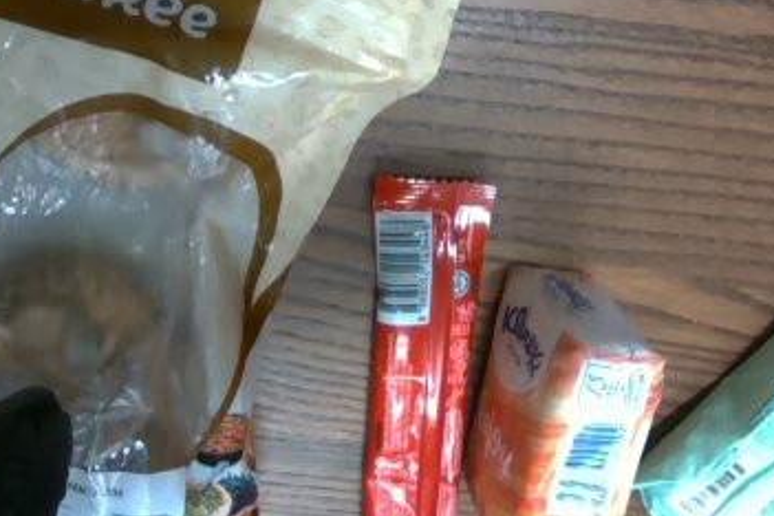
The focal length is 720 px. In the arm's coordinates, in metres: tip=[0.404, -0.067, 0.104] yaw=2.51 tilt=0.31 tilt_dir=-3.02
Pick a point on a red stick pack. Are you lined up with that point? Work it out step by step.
Red stick pack: pixel (428, 215)
Spot straight below the gripper: (339, 203)
Gap right in the picture ≈ 0.024 m
Gap up in the picture ≈ -0.002 m
Picture right, in the arm's axes = (cos(yaw), sin(yaw)) = (cos(2.51), sin(2.51)) = (-0.807, 0.590)
Picture up, in the arm's axes = (-sin(yaw), cos(yaw)) = (-0.590, -0.807)
Move = gap right · picture right + gap up · picture up = 0.024 · (-0.807, 0.590) + (-0.002) · (-0.590, -0.807) = (-0.018, 0.016) m
Goal = tip + move = (0.404, -0.067) + (-0.018, 0.016) = (0.386, -0.051) m
Length of the move = √((-0.018)² + 0.016²) = 0.024 m
Lined up (within 0.02 m)? 0.024 ≥ 0.02, so no
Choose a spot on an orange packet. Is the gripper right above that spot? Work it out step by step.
Orange packet: pixel (572, 387)
Spot straight below the gripper: (339, 203)
Gap right in the picture ≈ 0.050 m
Gap up in the picture ≈ -0.034 m
Picture right, in the arm's axes = (cos(yaw), sin(yaw)) = (cos(2.51), sin(2.51)) = (-0.807, 0.590)
Picture up, in the arm's axes = (-sin(yaw), cos(yaw)) = (-0.590, -0.807)
Move = gap right · picture right + gap up · picture up = 0.050 · (-0.807, 0.590) + (-0.034) · (-0.590, -0.807) = (-0.020, 0.057) m
Goal = tip + move = (0.404, -0.067) + (-0.020, 0.057) = (0.384, -0.010) m
Length of the move = √((-0.020)² + 0.057²) = 0.060 m
Lined up (within 0.02 m)? 0.060 ≥ 0.02, so no
